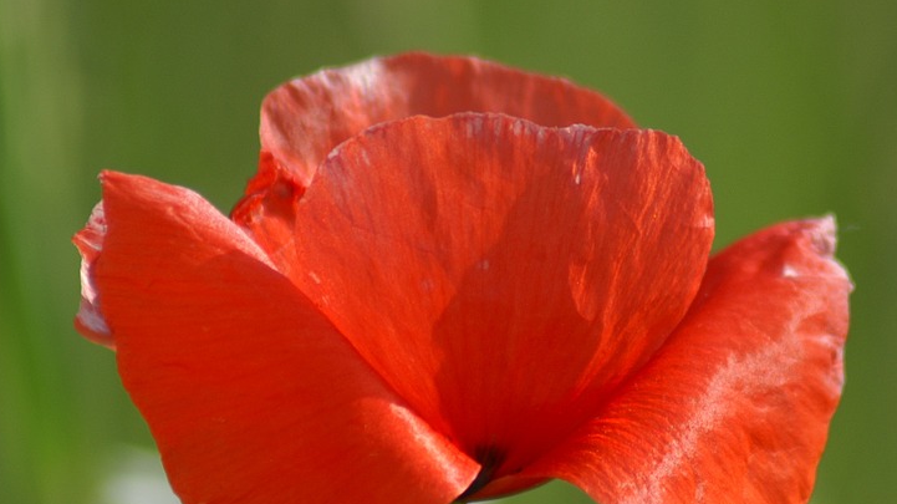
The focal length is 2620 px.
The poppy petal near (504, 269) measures three centimetres across.
